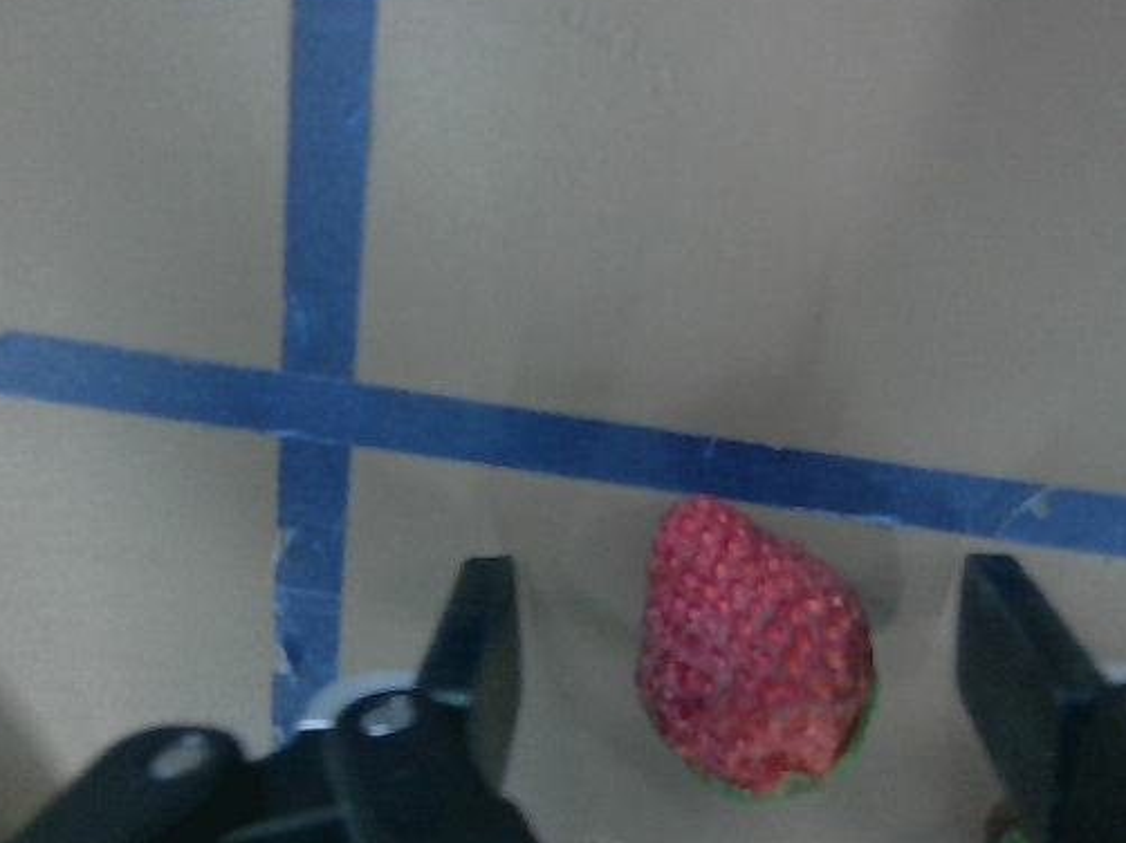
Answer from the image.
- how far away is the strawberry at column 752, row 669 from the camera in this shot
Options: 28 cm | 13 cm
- 13 cm
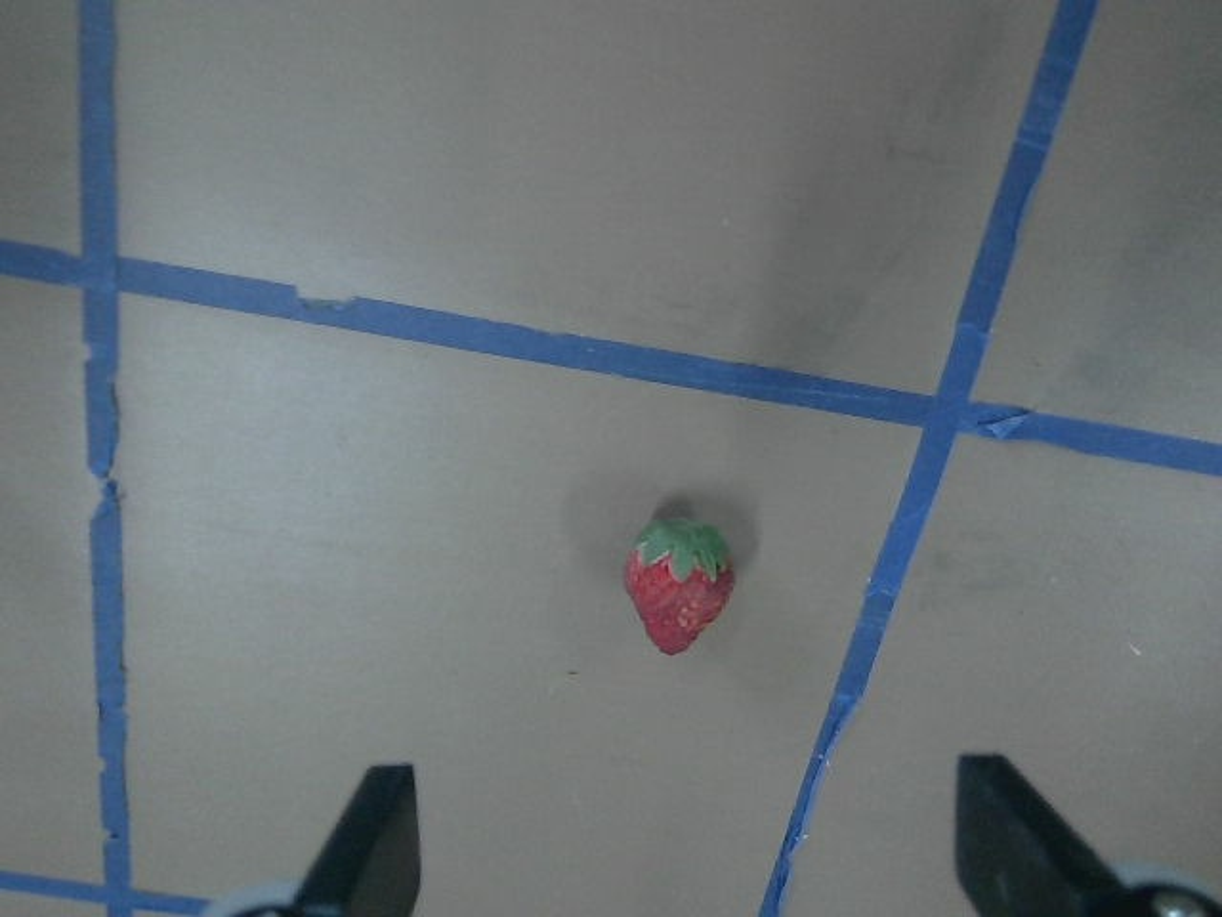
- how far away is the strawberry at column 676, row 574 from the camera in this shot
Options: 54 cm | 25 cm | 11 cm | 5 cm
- 25 cm
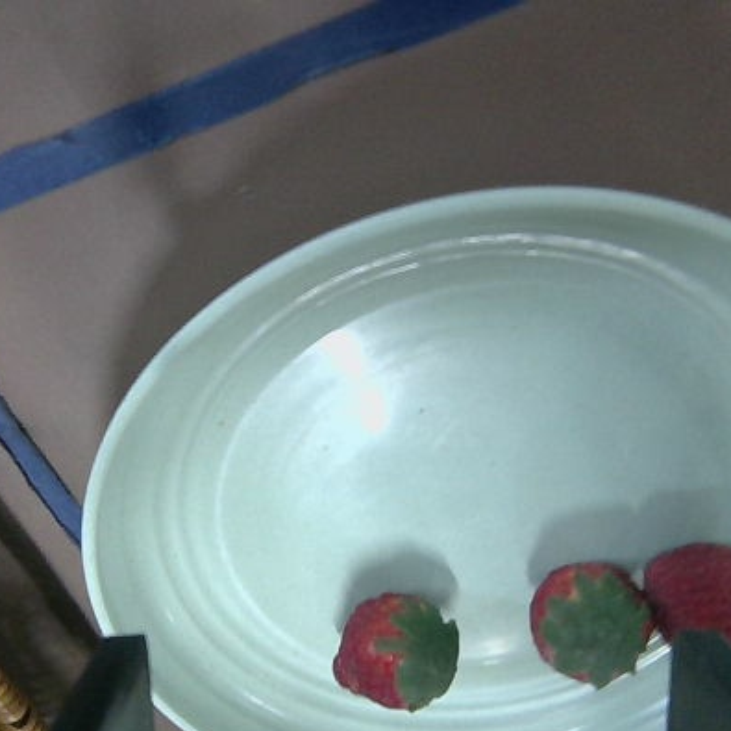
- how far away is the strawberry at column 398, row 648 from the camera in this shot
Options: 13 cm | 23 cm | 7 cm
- 23 cm
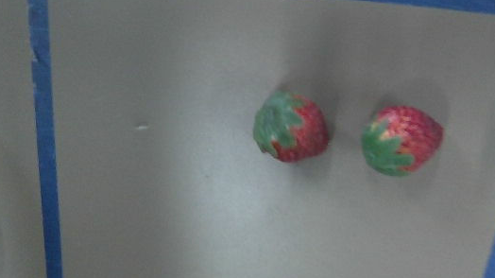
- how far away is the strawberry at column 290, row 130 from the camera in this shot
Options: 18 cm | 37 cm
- 18 cm
